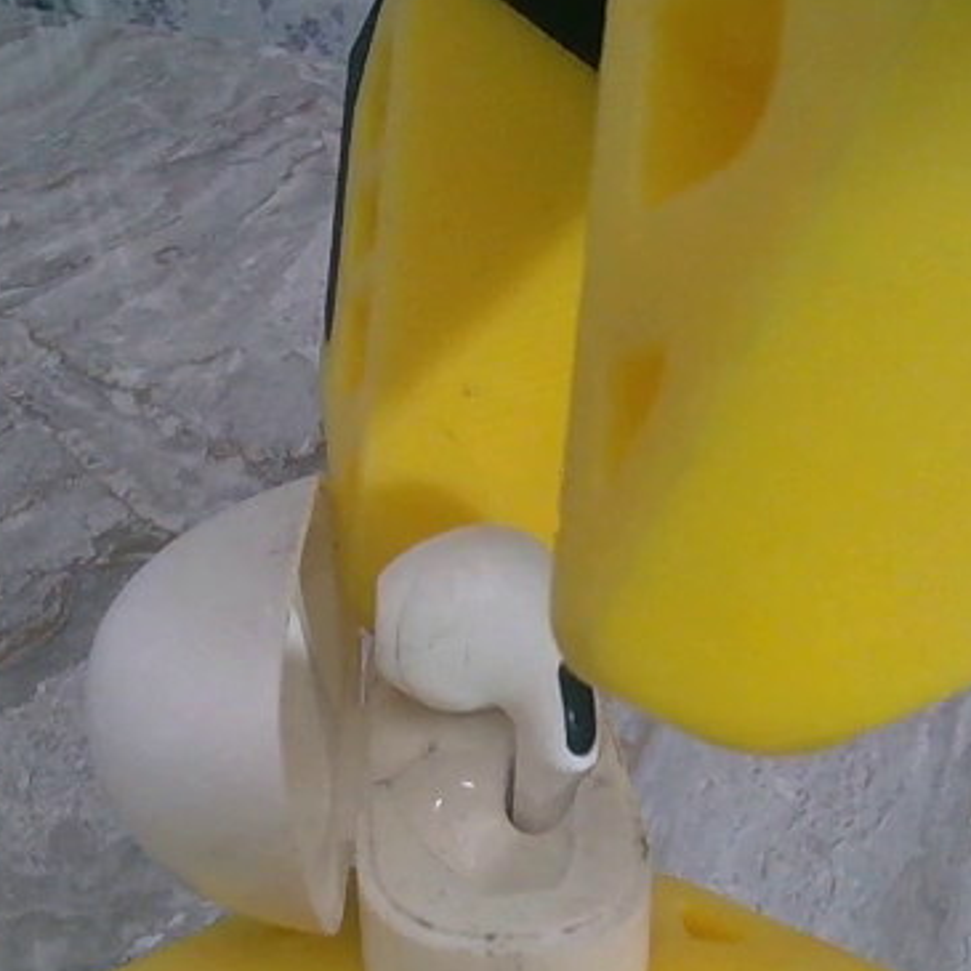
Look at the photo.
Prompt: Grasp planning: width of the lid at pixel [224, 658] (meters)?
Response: 0.018 meters

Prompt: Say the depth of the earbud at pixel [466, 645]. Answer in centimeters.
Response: 7.0 centimeters

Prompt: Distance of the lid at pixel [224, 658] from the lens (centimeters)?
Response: 6.8 centimeters

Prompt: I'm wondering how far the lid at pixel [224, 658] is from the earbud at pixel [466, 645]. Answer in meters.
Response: 0.016 meters

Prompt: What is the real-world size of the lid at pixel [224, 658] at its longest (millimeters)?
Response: 28 millimeters

